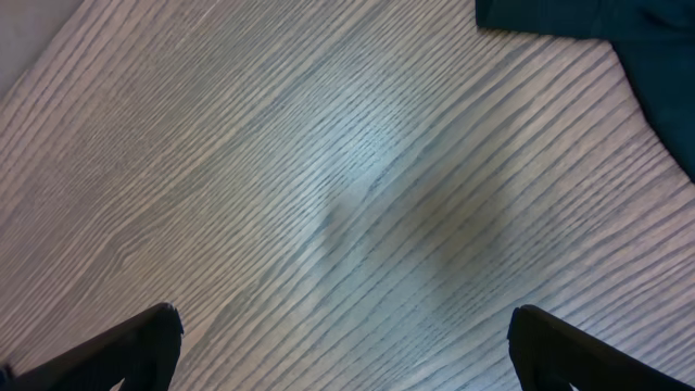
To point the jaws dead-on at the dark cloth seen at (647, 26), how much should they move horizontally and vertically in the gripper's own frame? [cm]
18.0 cm to the right, 7.5 cm up
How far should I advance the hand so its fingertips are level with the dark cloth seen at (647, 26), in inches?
6.3 in
